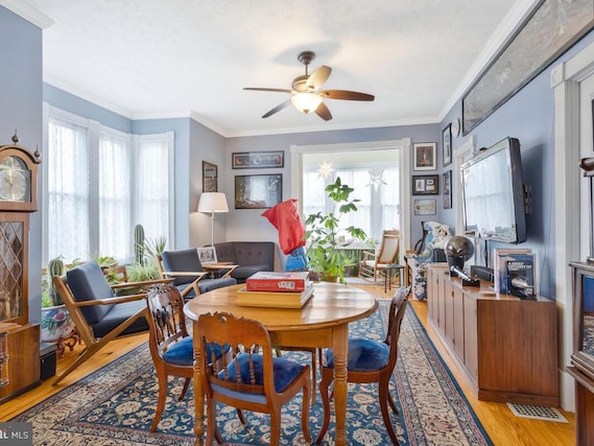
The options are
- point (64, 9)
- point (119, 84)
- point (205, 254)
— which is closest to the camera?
point (64, 9)

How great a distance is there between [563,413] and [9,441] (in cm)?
309

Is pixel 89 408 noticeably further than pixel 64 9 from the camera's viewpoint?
No

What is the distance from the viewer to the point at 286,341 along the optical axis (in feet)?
4.79

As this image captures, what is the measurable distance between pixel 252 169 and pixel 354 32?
349 centimetres

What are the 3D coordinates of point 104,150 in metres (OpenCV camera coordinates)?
(-2.59, -0.97, 4.40)

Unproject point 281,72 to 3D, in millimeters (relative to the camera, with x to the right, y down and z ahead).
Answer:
(-169, -1609, 3512)

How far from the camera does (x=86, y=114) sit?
4075 mm

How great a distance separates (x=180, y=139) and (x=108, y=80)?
4.18ft

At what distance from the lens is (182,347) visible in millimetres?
1880

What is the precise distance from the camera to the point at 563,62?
2018mm

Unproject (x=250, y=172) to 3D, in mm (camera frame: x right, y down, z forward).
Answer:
(-854, -908, 5942)

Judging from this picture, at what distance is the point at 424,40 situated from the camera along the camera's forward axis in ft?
9.53

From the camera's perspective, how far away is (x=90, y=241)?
4.13 meters

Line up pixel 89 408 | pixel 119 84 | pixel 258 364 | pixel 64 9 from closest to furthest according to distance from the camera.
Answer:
pixel 258 364 < pixel 89 408 < pixel 64 9 < pixel 119 84

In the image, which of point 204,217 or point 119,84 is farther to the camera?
point 204,217

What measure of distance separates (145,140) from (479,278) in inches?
184

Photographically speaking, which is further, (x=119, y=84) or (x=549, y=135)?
(x=119, y=84)

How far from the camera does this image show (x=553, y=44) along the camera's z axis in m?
2.09

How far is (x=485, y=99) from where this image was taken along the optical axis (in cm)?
322

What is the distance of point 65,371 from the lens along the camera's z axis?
2.58 m

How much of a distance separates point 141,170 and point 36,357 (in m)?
3.17

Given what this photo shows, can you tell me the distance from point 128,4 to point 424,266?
172 inches
